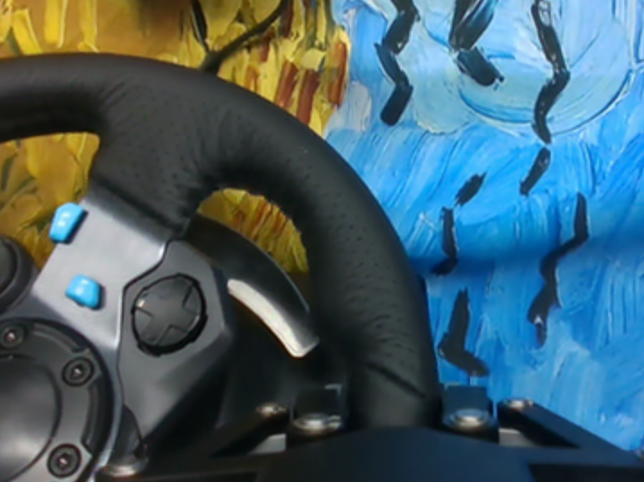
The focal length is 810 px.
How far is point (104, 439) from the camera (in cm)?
24.5
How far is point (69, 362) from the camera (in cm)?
25.6
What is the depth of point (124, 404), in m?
0.254
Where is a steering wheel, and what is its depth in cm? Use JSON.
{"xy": [2, 393], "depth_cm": 25.2}
